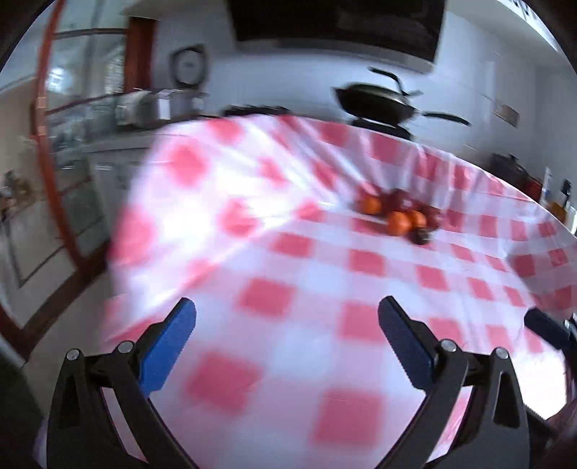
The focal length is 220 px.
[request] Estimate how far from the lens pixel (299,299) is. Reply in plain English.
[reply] Pixel (299,299) sits 24.5 centimeters from the camera.
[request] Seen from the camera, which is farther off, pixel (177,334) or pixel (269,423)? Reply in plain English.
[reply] Of pixel (177,334) and pixel (269,423), the one sitting further away is pixel (269,423).
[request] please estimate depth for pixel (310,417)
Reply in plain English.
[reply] Pixel (310,417) appears at a camera distance of 13.5 centimeters.
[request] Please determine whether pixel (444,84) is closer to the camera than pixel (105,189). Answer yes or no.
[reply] yes
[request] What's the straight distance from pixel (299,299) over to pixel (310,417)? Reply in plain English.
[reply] Pixel (310,417) lies at a distance from pixel (299,299) of about 13.3 centimeters.
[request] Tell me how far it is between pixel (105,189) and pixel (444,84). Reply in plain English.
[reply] The distance of pixel (105,189) from pixel (444,84) is about 174.0 centimeters.
